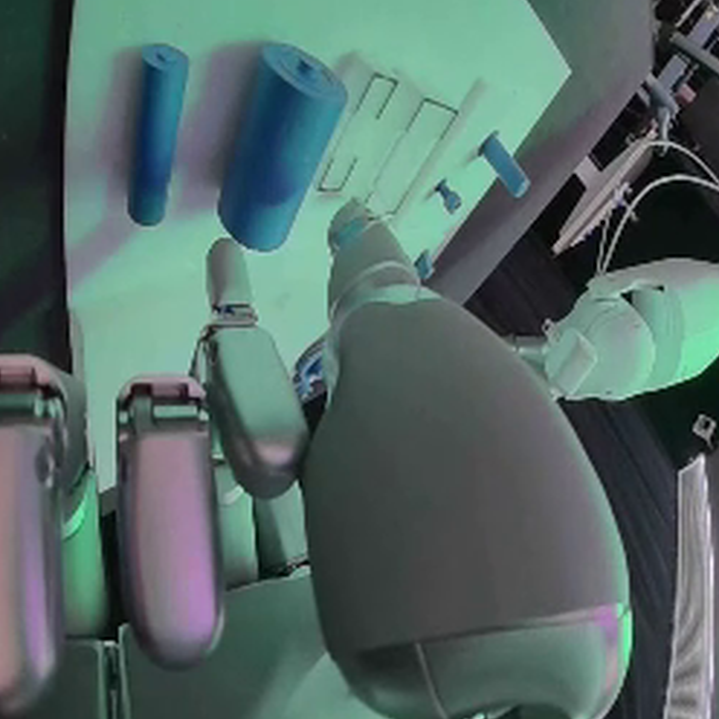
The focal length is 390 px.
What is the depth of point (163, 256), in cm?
16.9
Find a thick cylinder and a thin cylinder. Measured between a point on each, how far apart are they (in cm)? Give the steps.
Thick cylinder: pixel (282, 146), depth ≈ 12.3 cm
Thin cylinder: pixel (158, 129), depth ≈ 10.5 cm
Difference in the image plane ≈ 3.6 cm
Depth difference = 12.3 - 10.5 = 1.8 cm
Straight-line distance = sqrt(difference in the image plane^2 + depth difference^2) = sqrt(3.6^2 + 1.8^2) = 4.0 cm
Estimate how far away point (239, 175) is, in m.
0.136
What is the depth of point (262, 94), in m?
0.116
